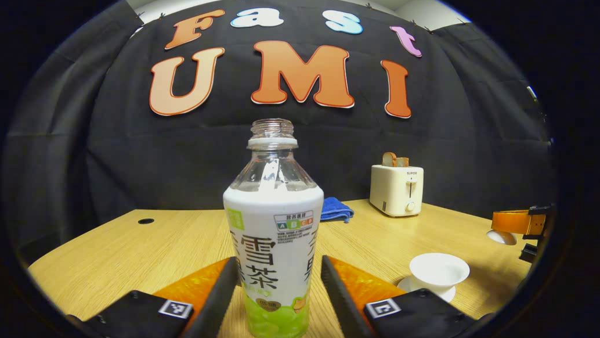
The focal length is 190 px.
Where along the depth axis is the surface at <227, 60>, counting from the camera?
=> 0.557 m
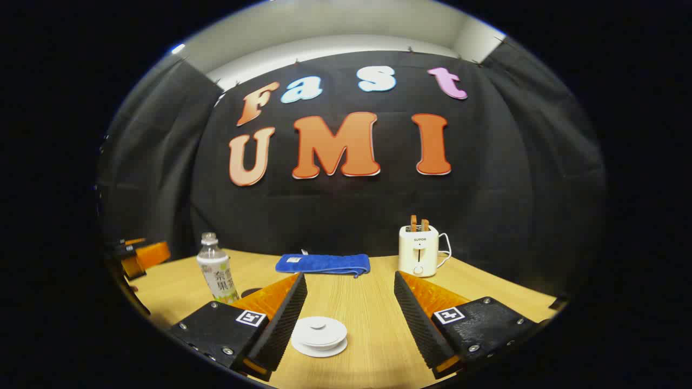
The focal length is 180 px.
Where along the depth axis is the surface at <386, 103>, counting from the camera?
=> 0.685 m
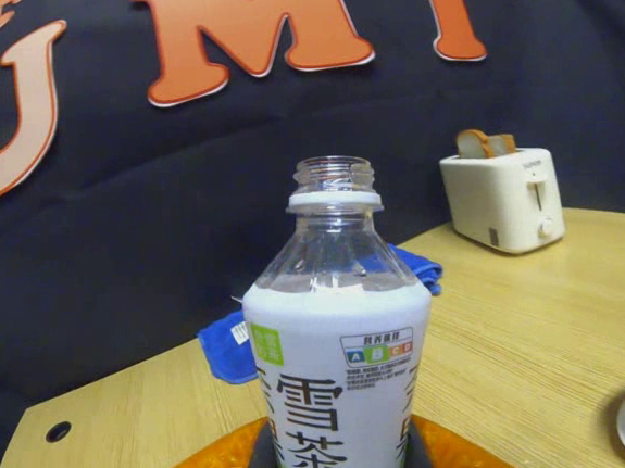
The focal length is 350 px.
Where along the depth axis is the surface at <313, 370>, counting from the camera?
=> 0.077 m
